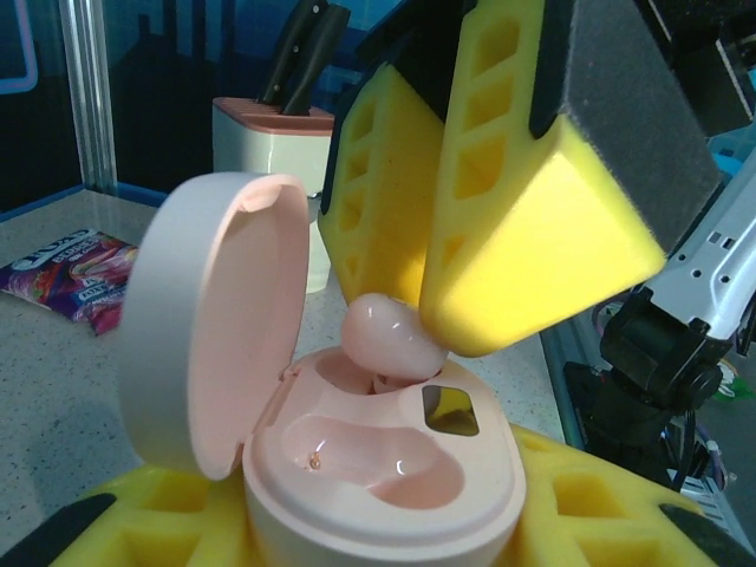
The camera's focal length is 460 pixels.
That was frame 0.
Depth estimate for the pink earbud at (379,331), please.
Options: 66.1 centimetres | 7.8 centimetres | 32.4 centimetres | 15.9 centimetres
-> 7.8 centimetres
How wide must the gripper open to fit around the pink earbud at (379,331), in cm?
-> 1.3 centimetres.
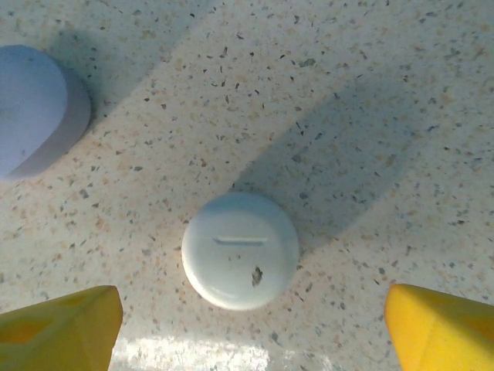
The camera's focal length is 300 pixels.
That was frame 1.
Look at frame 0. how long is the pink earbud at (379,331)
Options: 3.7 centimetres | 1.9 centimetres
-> 1.9 centimetres
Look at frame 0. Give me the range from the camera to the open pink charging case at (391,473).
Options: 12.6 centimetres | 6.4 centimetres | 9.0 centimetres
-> 6.4 centimetres
